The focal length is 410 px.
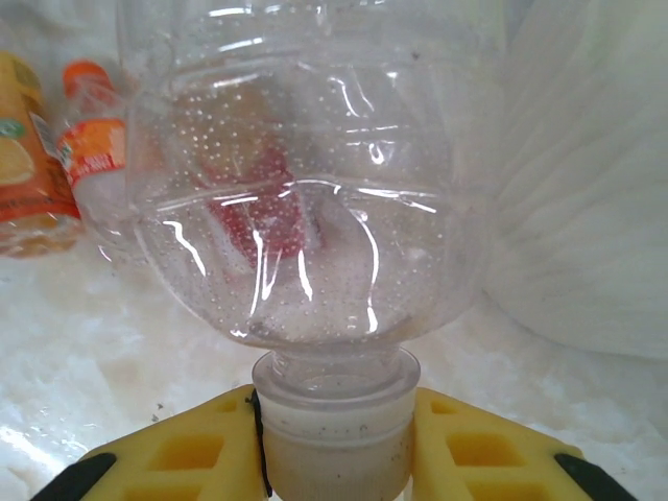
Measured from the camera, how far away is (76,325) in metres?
0.276

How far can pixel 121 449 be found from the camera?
2.54 inches

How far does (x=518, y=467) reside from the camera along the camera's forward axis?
0.198 feet

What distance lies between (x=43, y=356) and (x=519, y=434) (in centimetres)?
30.4

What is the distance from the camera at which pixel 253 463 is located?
2.61 inches

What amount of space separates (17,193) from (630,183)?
297mm

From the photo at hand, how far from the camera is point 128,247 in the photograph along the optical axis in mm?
260

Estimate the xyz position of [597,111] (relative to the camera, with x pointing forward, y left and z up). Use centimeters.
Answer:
(12.9, -8.4, 4.6)

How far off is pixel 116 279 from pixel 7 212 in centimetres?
7.6

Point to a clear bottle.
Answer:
[312, 208]

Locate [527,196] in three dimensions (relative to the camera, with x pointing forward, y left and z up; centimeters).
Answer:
(18.9, -8.9, 2.7)

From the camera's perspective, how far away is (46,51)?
0.321 m

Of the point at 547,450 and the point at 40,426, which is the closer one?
the point at 547,450

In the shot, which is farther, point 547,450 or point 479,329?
point 479,329

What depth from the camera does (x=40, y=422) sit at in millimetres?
261

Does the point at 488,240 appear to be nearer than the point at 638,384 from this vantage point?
Yes

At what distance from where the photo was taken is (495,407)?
0.279 metres

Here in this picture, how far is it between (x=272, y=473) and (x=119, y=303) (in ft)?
0.799
